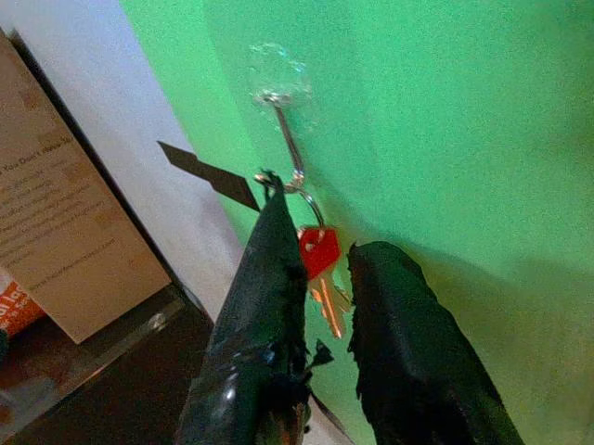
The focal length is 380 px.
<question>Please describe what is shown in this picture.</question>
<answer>Two dark, worn gripper fingers are positioned near a key with a red head on a ring, which hangs from a hook on a green surface, while a printed box stands to the left.</answer>
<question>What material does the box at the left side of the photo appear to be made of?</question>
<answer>The box appears to be made of cardboard.</answer>
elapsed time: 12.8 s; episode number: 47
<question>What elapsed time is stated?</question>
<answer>12.8 seconds</answer>
<question>How far from the camera would you say the keys near <321, 248> is?</question>
<answer>11.9 centimetres</answer>
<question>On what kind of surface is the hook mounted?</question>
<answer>The hook is mounted on a plain, bright green surface.</answer>
